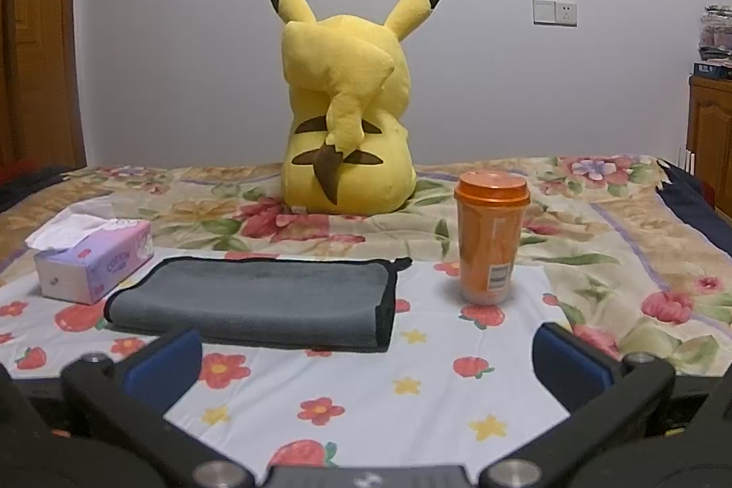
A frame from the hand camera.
Query: Assuming the axes x forward, y left, z up, what is the location of the orange cup in inches relative to the camera?
Result: (19.3, -4.8, 0.4)
Query: Along the camera axes (x forward, y left, z up), how far is the yellow Pikachu plush from the camera in each direction? Give signed values in inches.
Result: (31.0, 1.6, 8.8)
